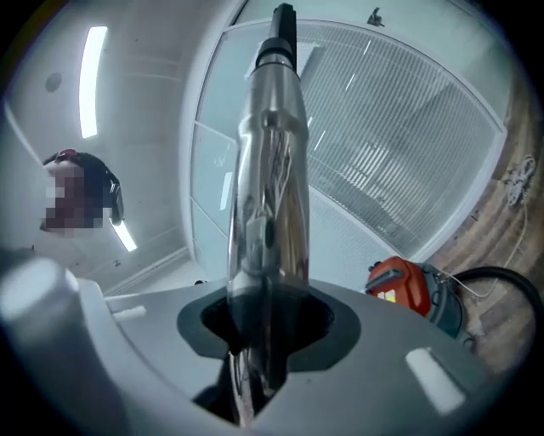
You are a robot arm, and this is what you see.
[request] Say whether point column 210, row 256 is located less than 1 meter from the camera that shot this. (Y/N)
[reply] N
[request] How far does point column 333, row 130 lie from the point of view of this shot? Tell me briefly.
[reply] The estimated depth of point column 333, row 130 from the camera is 0.59 meters.
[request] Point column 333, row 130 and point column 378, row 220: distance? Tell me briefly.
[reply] Measured in 3D, the distance from point column 333, row 130 to point column 378, row 220 is 0.57 meters.
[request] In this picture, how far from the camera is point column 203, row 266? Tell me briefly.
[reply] The estimated depth of point column 203, row 266 from the camera is 2.70 meters.
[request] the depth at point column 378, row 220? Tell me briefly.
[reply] In this image, the depth of point column 378, row 220 is roughly 0.62 meters.
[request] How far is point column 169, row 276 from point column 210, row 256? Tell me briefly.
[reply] Point column 169, row 276 and point column 210, row 256 sit about 1.73 meters from each other.
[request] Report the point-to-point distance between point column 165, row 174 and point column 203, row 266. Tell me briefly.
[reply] Point column 165, row 174 and point column 203, row 266 sit about 2.18 meters from each other.
